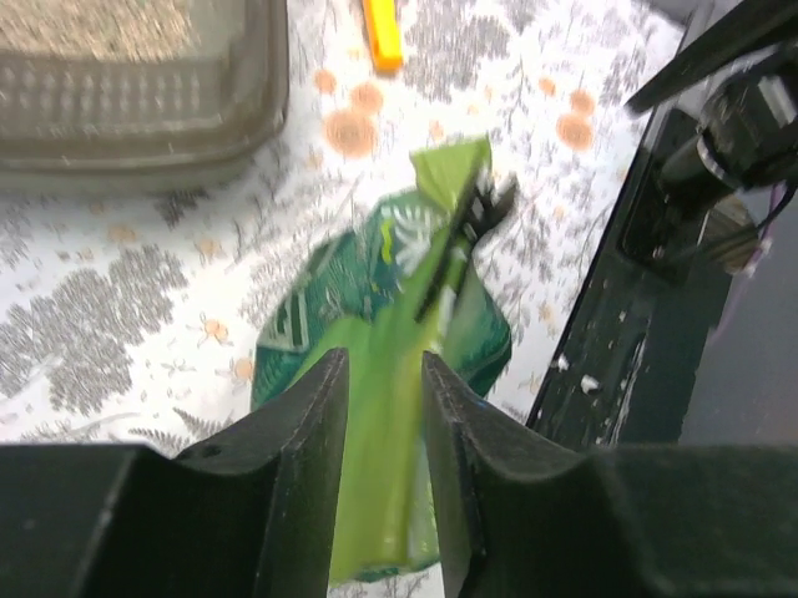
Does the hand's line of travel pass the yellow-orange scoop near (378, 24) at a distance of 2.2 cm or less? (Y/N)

N.

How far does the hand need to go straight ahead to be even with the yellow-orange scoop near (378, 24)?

37.7 cm.

